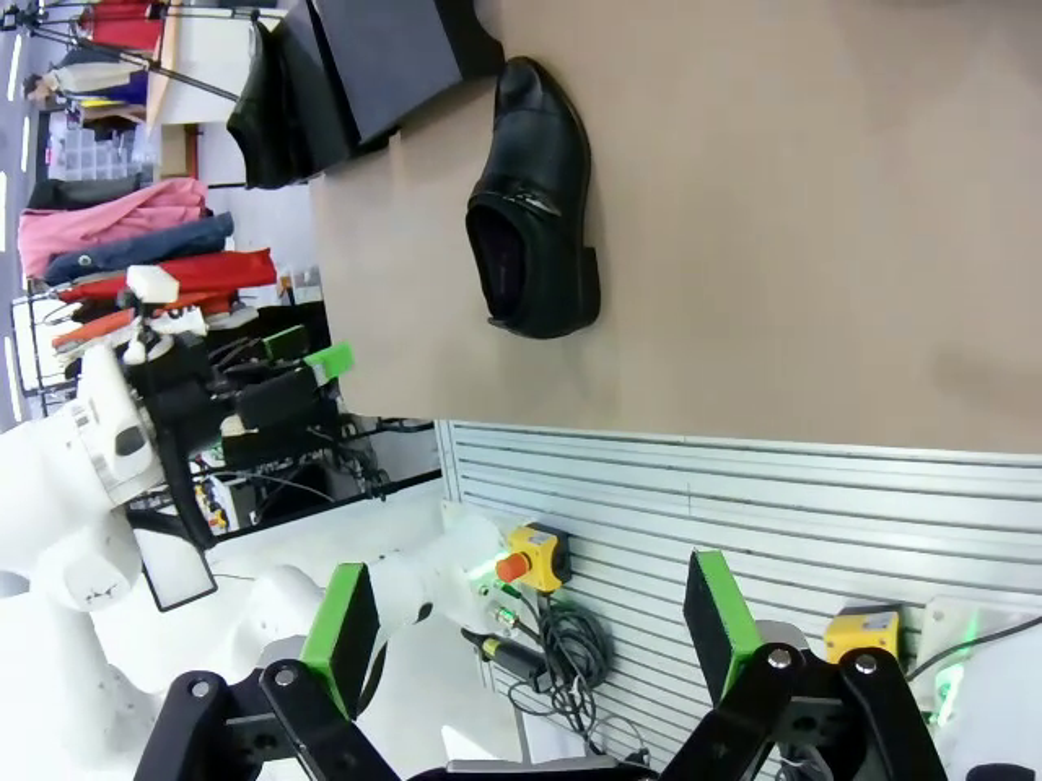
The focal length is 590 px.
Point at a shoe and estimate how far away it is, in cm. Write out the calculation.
Position in the image: (526, 207)
Opposite edges: (469, 202), (586, 194)
Apparent span = sqrt((586 - 469)**2 + (202 - 194)**2) = 117 px
Physical span ~ 10.1 cm
Distance from the camera = focal length * physical span / apparent span = 590 * 10.1 / 117 = 50.9 cm
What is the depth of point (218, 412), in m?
0.399
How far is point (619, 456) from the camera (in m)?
0.739
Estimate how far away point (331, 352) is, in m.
0.442
